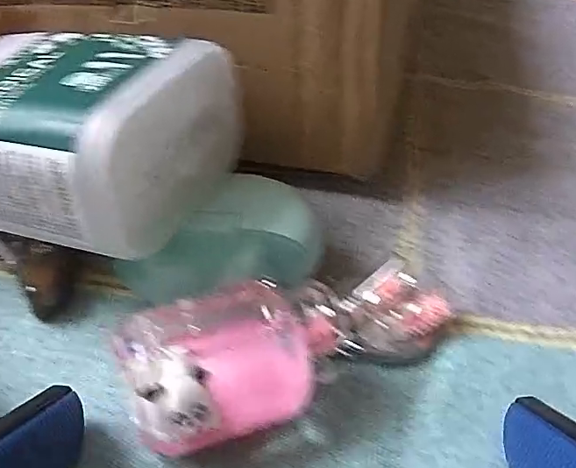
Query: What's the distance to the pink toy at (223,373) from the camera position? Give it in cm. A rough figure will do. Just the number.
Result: 14
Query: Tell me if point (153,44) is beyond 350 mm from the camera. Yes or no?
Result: no
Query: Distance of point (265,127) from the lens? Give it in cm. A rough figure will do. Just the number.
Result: 21
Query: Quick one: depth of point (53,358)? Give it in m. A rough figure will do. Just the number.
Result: 0.17
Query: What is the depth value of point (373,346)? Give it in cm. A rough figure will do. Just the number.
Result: 17
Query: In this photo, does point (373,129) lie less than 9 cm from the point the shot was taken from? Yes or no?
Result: no
